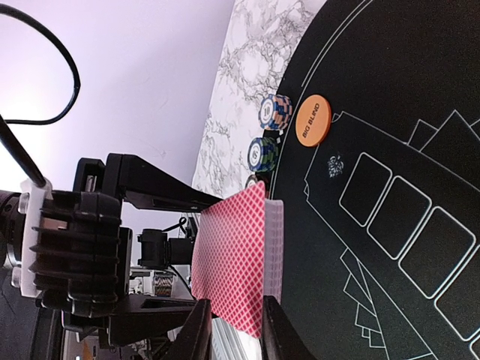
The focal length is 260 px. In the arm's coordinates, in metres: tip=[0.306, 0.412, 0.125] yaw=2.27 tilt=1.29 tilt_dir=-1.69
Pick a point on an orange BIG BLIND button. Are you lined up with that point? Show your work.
Orange BIG BLIND button: pixel (313, 116)
Where the gripper would land if lowered straight down: (394, 279)
Gap right in the image ≈ -0.055 m
Gap up in the image ≈ 0.143 m
Image right, in the arm's axes = (cos(yaw), sin(yaw)) = (cos(2.27), sin(2.27)) = (-0.644, 0.765)
Image up, in the arm's axes = (-sin(yaw), cos(yaw)) = (-0.765, -0.644)
Move = gap right · image right + gap up · image up = -0.055 · (-0.644, 0.765) + 0.143 · (-0.765, -0.644) = (-0.074, -0.134) m
Target = tip + move = (0.306, 0.412) + (-0.074, -0.134) = (0.232, 0.278) m
Length of the move = √((-0.074)² + (-0.134)²) = 0.153 m
Lined up (within 0.02 m)? 0.153 ≥ 0.02, so no
